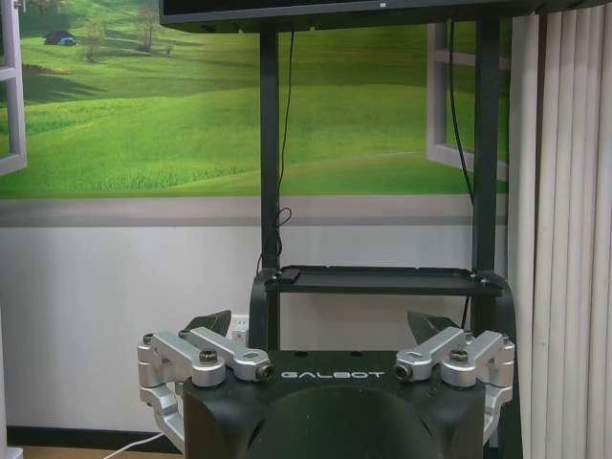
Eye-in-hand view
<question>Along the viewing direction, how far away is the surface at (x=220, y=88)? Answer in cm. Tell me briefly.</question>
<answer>From the viewpoint of this photo, the surface at (x=220, y=88) is 104.7cm away.</answer>
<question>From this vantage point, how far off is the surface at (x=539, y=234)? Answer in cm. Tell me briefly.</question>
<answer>Seen from the camera, the surface at (x=539, y=234) lies at a depth of 86.8cm.</answer>
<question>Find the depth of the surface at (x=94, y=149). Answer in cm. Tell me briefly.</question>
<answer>The surface at (x=94, y=149) appears at a camera distance of 109.0cm.</answer>
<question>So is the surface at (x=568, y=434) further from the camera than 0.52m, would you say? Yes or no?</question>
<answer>yes</answer>
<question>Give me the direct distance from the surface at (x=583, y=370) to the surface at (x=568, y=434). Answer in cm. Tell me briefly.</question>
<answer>The 3D distance between the surface at (x=583, y=370) and the surface at (x=568, y=434) comes to 15.7cm.</answer>
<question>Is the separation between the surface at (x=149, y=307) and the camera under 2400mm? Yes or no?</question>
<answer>yes</answer>
